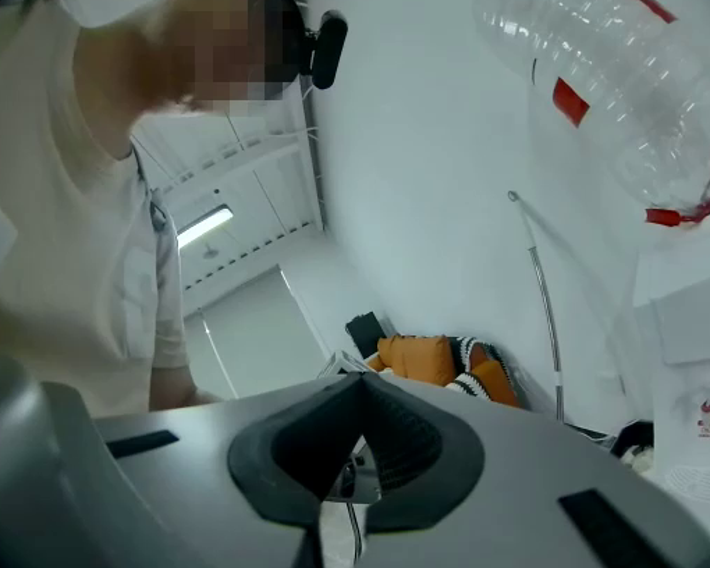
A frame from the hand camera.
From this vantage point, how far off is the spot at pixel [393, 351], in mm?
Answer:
I'd estimate 1849 mm.
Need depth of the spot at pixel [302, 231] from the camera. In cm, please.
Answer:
Maybe 364.5 cm.
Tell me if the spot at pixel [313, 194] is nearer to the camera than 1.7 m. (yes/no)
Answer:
No
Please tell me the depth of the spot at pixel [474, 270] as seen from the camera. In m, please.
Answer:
I'd say 0.829 m.
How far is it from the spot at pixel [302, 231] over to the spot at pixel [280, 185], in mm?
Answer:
The distance is about 1251 mm.
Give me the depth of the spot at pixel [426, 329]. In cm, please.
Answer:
It's roughly 166.9 cm from the lens.
